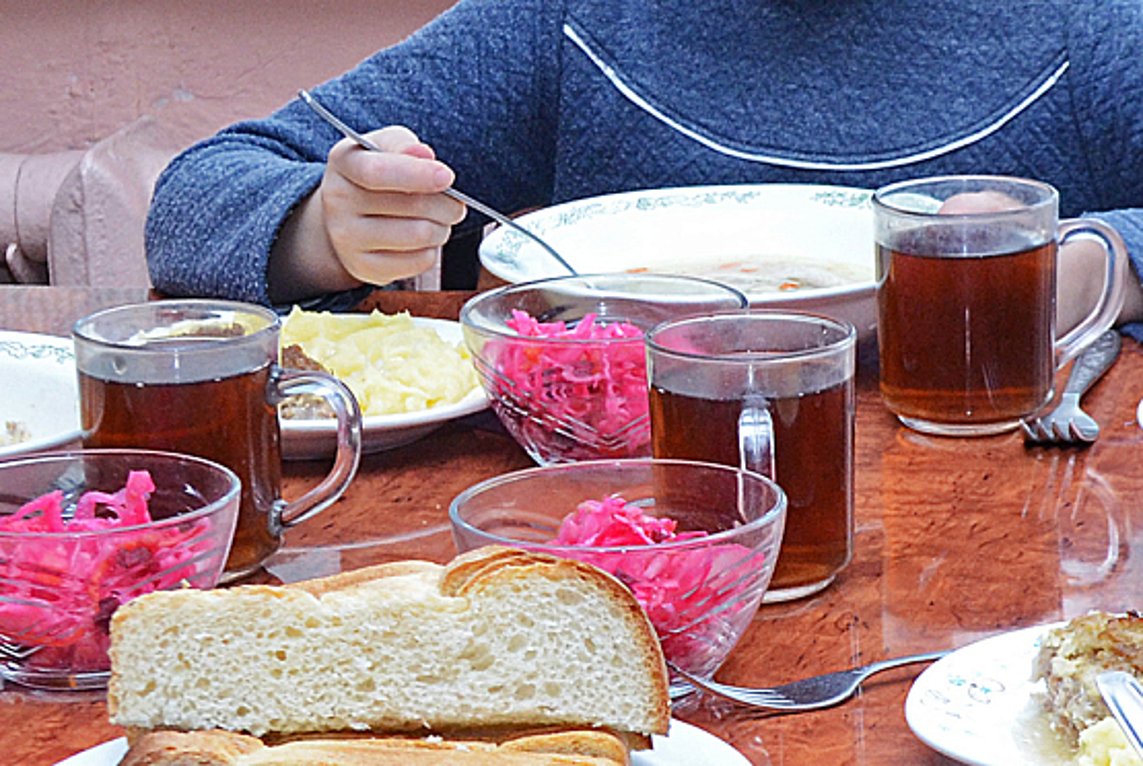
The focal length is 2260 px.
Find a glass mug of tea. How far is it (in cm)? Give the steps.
Pixel: (767, 421)
Edges: (709, 316), (845, 565)
Span in pixels = √((845 - 709)² + (565 - 316)²) = 284 px
Physical span ≈ 9.0 cm
Distance from the camera = focal length × physical span / span in pixels = 2260 × 9.0 / 284 = 71.6 cm
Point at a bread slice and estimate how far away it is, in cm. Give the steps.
Pixel: (396, 651)
Edges: (112, 659), (660, 647)
Span in pixels = √((660 - 112)² + (659 - 647)²) = 548 px
Physical span ≈ 14.2 cm
Distance from the camera = focal length × physical span / span in pixels = 2260 × 14.2 / 548 = 58.6 cm
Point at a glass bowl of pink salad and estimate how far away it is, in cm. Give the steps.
Pixel: (647, 538)
Edges: (462, 493), (771, 571)
Span in pixels = √((771 - 462)² + (571 - 493)²) = 319 px
Physical span ≈ 9.4 cm
Distance from the camera = focal length × physical span / span in pixels = 2260 × 9.4 / 319 = 66.6 cm
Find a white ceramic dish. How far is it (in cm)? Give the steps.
Pixel: (707, 237)
Edges: (485, 237), (872, 246)
Span in pixels = √((872 - 485)² + (246 - 237)²) = 387 px
Physical span ≈ 18.9 cm
Distance from the camera = focal length × physical span / span in pixels = 2260 × 18.9 / 387 = 110.4 cm
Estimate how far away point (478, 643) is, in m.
0.59
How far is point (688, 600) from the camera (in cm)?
64.8
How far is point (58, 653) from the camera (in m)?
0.66
